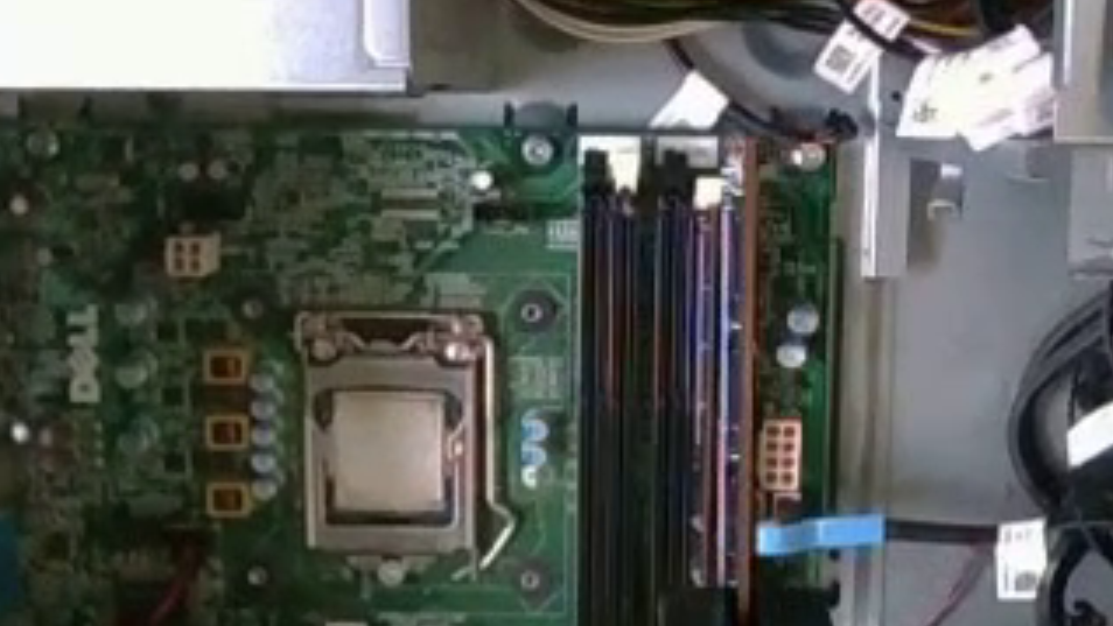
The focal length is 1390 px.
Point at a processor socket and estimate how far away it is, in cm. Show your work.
Location: (397, 379)
Opposite edges: (392, 314), (402, 558)
Span in pixels = √((402 − 392)² + (558 − 314)²) = 244 px
Real span ≈ 6.7 cm
Distance = focal length × real span / span in pixels = 1390 × 6.7 / 244 = 38.2 cm
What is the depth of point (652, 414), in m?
0.370
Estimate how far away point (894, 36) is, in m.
0.341
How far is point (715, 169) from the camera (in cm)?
36.6
